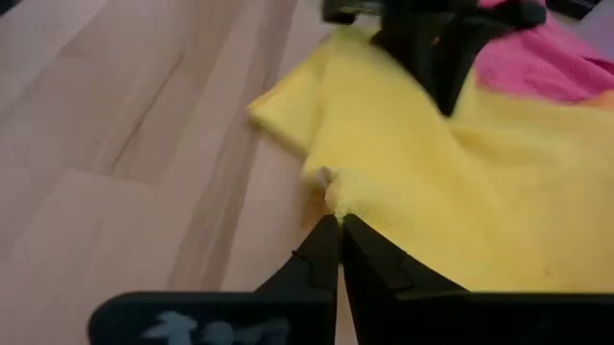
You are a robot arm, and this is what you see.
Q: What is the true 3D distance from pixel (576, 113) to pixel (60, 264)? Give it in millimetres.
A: 382
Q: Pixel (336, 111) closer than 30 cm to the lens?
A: yes
